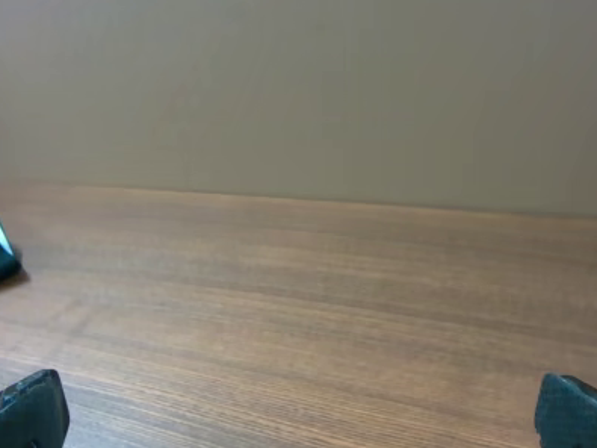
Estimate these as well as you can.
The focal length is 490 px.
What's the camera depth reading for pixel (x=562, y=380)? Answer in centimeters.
About 8.7 cm

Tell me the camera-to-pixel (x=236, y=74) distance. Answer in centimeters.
About 63.1 cm

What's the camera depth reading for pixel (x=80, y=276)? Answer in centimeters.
About 54.0 cm

